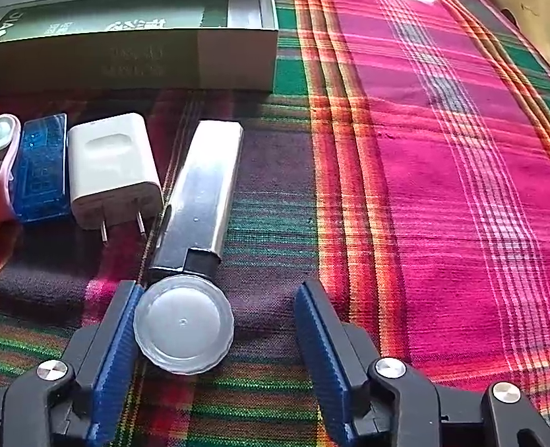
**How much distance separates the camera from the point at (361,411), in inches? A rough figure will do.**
3 in.

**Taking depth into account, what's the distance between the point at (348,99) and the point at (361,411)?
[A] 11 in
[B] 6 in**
B

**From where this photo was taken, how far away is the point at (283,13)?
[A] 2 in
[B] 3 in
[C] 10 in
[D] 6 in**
C

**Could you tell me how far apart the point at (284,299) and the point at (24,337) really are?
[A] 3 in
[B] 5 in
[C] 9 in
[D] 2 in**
A

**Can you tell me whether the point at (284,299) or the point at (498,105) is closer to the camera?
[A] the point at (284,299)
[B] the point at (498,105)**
A

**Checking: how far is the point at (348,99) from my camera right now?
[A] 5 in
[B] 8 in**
B

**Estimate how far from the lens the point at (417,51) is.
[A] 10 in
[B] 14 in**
A

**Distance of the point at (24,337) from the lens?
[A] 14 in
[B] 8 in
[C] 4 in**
C

